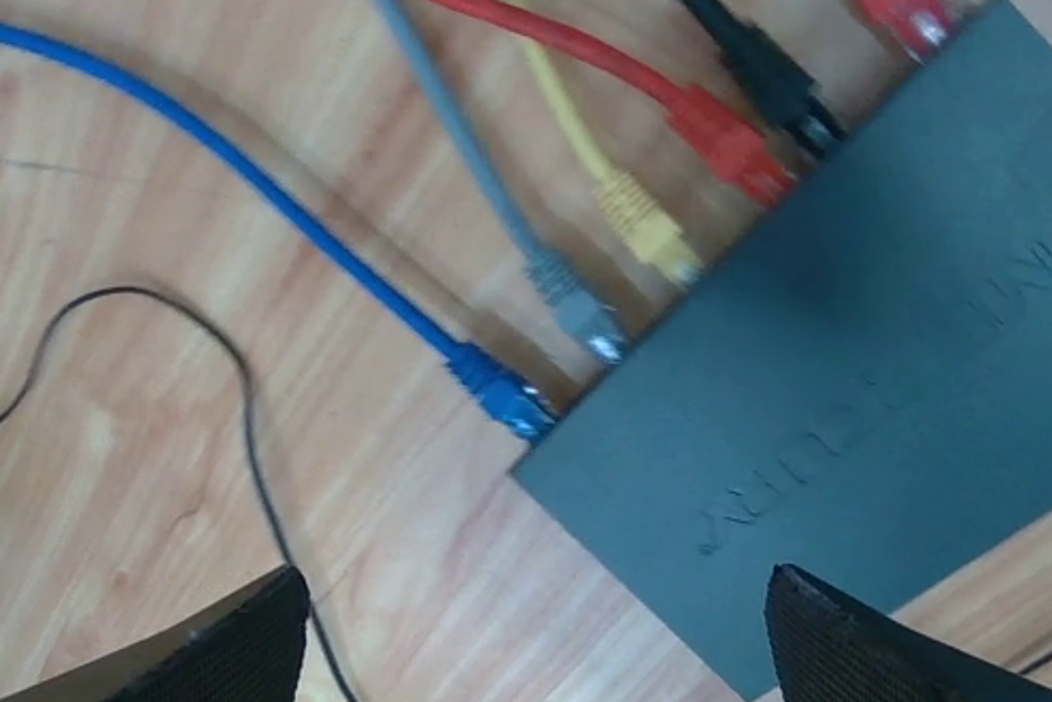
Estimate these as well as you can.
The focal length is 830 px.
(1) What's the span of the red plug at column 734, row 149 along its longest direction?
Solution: 3.4 cm
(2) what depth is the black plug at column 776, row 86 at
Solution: 18.4 cm
